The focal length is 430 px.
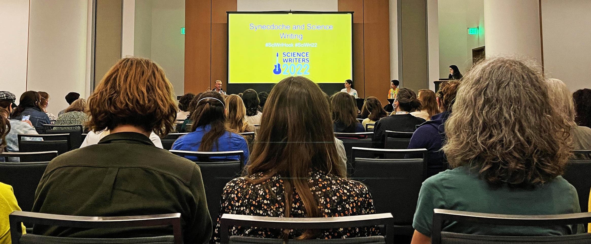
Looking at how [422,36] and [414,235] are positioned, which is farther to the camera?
[422,36]

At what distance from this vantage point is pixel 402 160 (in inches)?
83.0

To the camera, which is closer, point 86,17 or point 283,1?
point 86,17

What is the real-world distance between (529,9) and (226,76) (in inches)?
244

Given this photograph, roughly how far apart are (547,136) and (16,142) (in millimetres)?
3518

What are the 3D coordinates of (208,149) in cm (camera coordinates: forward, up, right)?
(237, -15, -48)

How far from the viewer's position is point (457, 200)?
1062 millimetres

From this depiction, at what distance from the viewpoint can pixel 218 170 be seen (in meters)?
2.03

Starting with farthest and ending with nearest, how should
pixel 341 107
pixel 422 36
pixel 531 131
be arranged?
1. pixel 422 36
2. pixel 341 107
3. pixel 531 131

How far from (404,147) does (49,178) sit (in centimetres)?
243

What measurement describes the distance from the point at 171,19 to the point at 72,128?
6889mm

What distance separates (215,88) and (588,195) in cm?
726

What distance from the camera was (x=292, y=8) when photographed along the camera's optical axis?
1001 cm

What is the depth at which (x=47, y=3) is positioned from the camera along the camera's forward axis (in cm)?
721

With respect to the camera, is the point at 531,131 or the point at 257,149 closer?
the point at 531,131

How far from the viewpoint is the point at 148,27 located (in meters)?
9.91

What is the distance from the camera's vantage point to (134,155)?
3.64 feet

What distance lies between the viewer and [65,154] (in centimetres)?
113

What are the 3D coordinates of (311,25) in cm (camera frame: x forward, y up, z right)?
(953, 212, 36)

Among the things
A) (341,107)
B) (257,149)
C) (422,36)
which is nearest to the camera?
(257,149)

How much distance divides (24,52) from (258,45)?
15.1ft

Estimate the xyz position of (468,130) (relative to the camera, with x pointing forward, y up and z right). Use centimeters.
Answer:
(110, -2, 44)

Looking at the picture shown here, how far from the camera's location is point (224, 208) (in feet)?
3.86
